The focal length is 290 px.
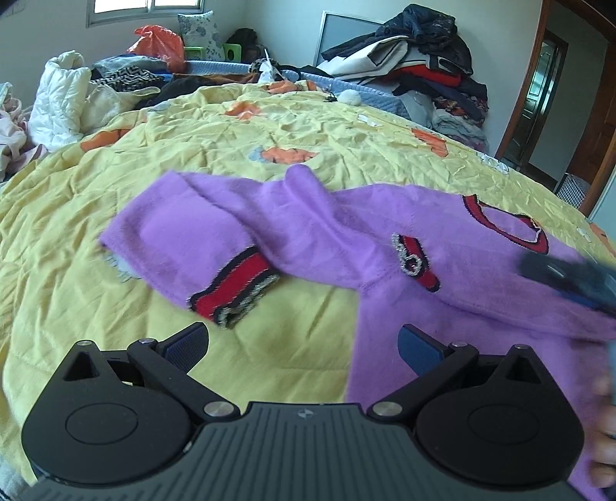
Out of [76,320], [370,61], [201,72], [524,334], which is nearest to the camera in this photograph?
[76,320]

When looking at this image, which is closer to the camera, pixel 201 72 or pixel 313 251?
pixel 313 251

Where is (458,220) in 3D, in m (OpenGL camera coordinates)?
(0.195, 0.048, -0.322)

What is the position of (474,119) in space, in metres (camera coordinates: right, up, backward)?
(1.227, 0.994, -1.618)

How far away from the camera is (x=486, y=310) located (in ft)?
0.736

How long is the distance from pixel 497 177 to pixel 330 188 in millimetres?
446

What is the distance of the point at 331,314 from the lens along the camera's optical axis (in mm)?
215

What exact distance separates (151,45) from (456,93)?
1896mm

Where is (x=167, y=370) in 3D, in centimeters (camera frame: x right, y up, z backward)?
(-4.0, -3.3, -7.4)

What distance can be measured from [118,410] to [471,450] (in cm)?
7.8

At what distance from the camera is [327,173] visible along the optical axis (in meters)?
0.363

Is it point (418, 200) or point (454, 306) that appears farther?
point (418, 200)

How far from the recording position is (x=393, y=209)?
1.048ft

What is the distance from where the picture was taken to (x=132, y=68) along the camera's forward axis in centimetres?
70.0

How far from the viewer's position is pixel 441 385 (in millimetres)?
67

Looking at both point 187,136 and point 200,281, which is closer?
point 200,281

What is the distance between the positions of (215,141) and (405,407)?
42.3cm

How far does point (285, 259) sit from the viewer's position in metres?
0.245

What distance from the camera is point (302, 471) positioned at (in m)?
0.042

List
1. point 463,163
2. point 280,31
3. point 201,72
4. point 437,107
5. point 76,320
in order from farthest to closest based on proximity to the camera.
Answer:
point 280,31
point 437,107
point 201,72
point 463,163
point 76,320

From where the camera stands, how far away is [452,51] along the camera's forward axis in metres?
1.335

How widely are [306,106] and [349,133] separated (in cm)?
16.6

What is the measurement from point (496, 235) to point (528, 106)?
453.0 cm
